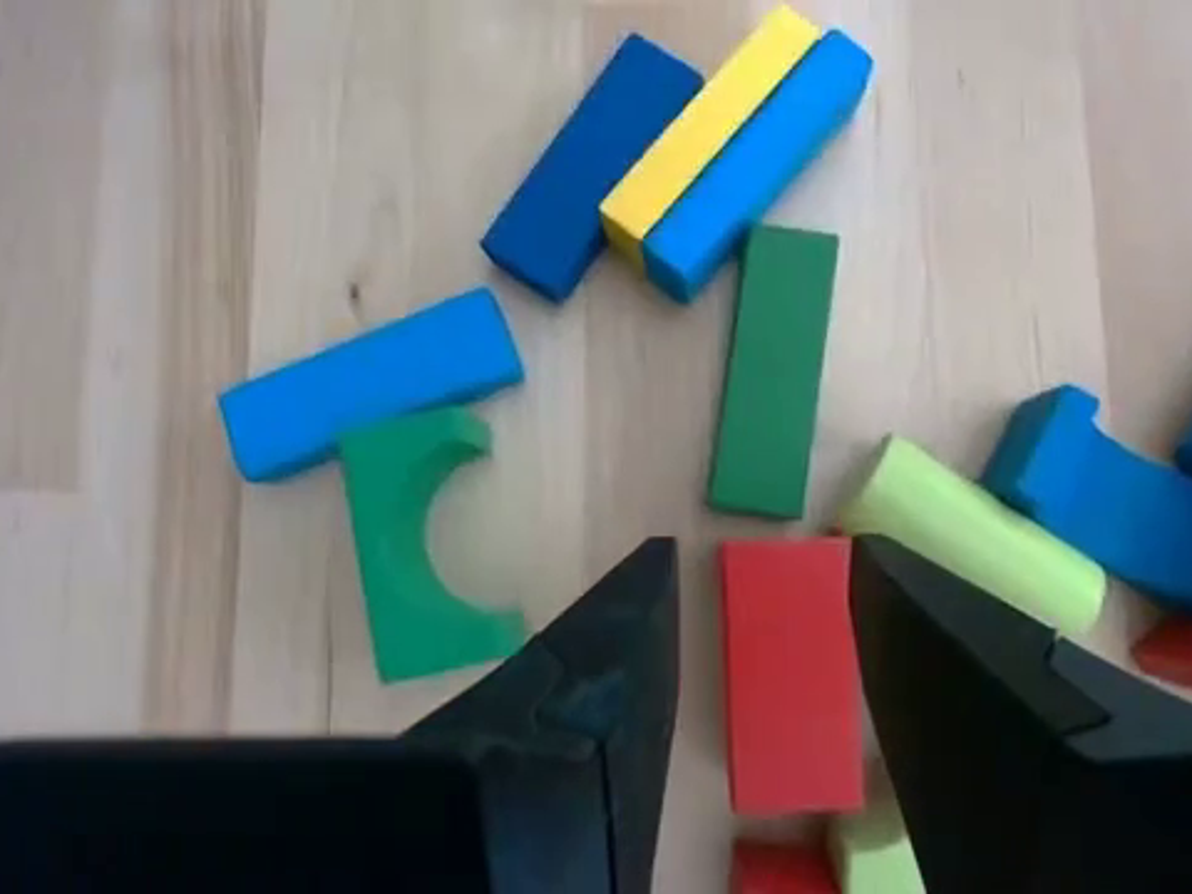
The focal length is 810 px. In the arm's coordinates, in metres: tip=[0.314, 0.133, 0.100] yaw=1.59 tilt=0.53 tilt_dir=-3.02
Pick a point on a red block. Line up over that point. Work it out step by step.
Red block: pixel (795, 748)
Spot straight below the gripper: (747, 580)
Error right in the picture ≈ 0.011 m
Error up in the picture ≈ -0.036 m
Picture right, in the arm's axes = (cos(yaw), sin(yaw)) = (cos(1.59), sin(1.59)) = (-0.019, 1.000)
Picture up, in the arm's axes = (-sin(yaw), cos(yaw)) = (-1.000, -0.019)
Move = error right × picture right + error up × picture up = 0.011 × (-0.019, 1.000) + (-0.036) × (-1.000, -0.019) = (0.036, 0.012) m
Goal = tip + move = (0.314, 0.133) + (0.036, 0.012) = (0.350, 0.145) m
Distance to move = √(0.036² + 0.012²) = 0.038 m
Already lined up (within 0.02 m)? 0.038 ≥ 0.02, so no
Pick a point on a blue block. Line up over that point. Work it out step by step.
Blue block: pixel (438, 358)
Spot straight below the gripper: (747, 580)
Error right in the picture ≈ -0.077 m
Error up in the picture ≈ 0.055 m
Picture right, in the arm's axes = (cos(yaw), sin(yaw)) = (cos(1.59), sin(1.59)) = (-0.019, 1.000)
Picture up, in the arm's axes = (-sin(yaw), cos(yaw)) = (-1.000, -0.019)
Move = error right × picture right + error up × picture up = -0.077 × (-0.019, 1.000) + 0.055 × (-1.000, -0.019) = (-0.054, -0.078) m
Goal = tip + move = (0.314, 0.133) + (-0.054, -0.078) = (0.260, 0.055) m
Distance to move = √((-0.054)² + (-0.078)²) = 0.095 m
Already lined up (within 0.02 m)? 0.095 ≥ 0.02, so no
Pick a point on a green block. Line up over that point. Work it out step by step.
Green block: pixel (790, 257)
Spot straight below the gripper: (747, 580)
Error right in the picture ≈ 0.013 m
Error up in the picture ≈ 0.082 m
Picture right, in the arm's axes = (cos(yaw), sin(yaw)) = (cos(1.59), sin(1.59)) = (-0.019, 1.000)
Picture up, in the arm's axes = (-sin(yaw), cos(yaw)) = (-1.000, -0.019)
Move = error right × picture right + error up × picture up = 0.013 × (-0.019, 1.000) + 0.082 × (-1.000, -0.019) = (-0.082, 0.011) m
Goal = tip + move = (0.314, 0.133) + (-0.082, 0.011) = (0.232, 0.144) m
Distance to move = √((-0.082)² + 0.011²) = 0.083 m
Already lined up (within 0.02 m)? 0.083 ≥ 0.02, so no
